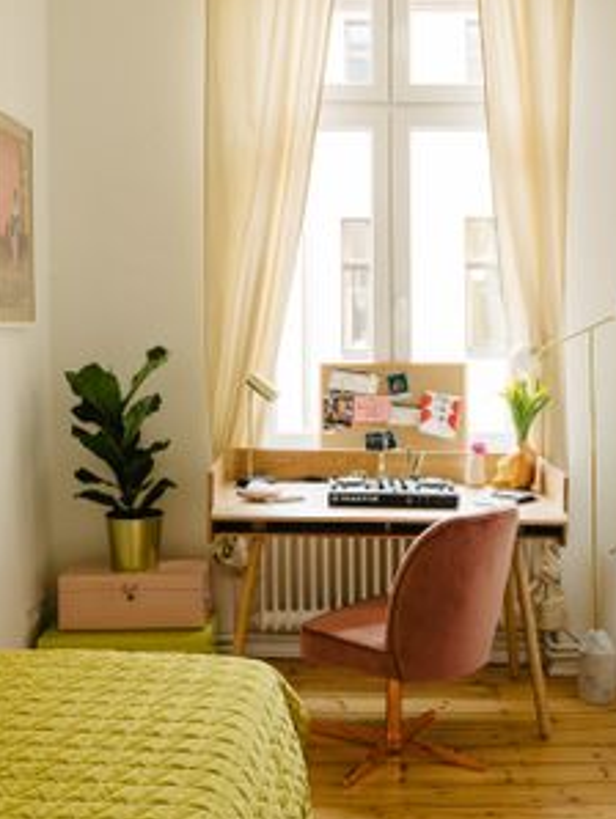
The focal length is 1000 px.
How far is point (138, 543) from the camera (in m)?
3.46
